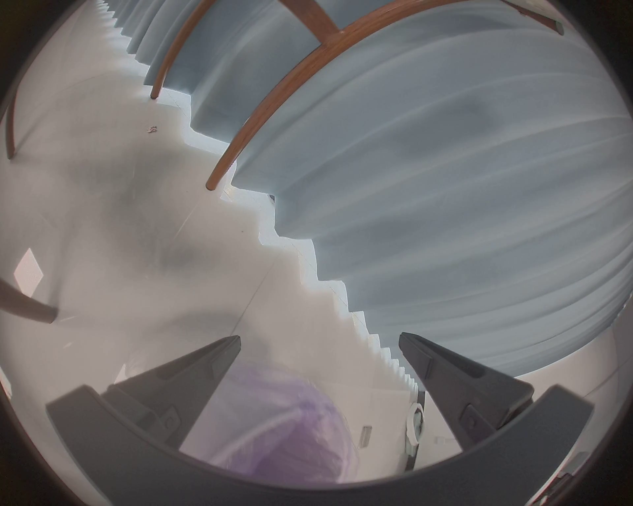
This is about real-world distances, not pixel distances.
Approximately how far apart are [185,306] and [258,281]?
186 mm

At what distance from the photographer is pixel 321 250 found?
571 millimetres

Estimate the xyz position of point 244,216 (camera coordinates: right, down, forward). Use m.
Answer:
(-0.195, -0.100, 0.437)

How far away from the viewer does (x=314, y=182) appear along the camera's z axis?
0.409m

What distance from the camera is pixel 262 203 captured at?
50.3 cm

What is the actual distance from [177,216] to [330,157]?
0.368 m

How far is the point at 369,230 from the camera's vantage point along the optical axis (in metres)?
0.476

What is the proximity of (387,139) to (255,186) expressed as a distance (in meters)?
0.342

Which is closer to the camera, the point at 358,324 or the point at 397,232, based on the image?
the point at 397,232

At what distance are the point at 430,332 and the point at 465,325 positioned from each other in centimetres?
15.8

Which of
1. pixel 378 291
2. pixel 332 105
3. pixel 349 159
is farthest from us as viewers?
pixel 378 291

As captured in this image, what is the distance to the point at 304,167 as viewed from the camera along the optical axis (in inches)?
15.68

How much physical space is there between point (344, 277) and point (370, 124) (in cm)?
43.8

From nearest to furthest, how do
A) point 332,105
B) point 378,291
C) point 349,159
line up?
point 332,105 < point 349,159 < point 378,291

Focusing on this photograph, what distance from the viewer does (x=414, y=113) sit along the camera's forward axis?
0.855ft

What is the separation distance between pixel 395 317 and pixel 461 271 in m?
0.349

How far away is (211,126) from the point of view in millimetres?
340

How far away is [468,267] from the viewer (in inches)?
16.74

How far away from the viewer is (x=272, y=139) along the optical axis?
30.6 cm

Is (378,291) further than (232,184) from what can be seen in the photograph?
Yes

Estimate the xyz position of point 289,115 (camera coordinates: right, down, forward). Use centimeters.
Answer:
(-5.2, -26.3, 27.0)

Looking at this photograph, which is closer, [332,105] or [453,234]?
[332,105]

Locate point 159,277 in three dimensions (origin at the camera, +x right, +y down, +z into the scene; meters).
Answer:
(-0.289, 0.044, 0.244)
